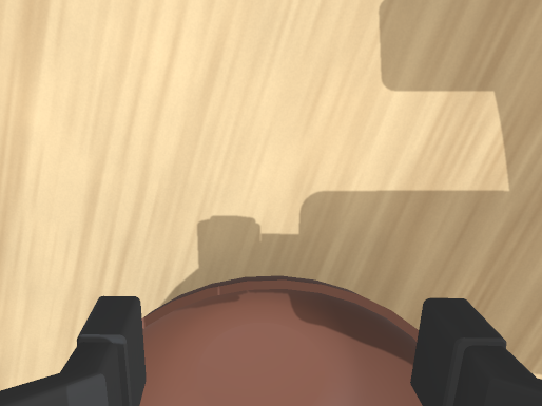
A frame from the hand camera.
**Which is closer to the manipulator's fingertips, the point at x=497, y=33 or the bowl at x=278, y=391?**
bowl

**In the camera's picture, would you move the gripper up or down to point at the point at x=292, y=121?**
up

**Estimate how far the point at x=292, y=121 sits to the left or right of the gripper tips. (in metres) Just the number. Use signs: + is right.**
+0.010

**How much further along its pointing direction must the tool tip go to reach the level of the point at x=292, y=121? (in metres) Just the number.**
0.070

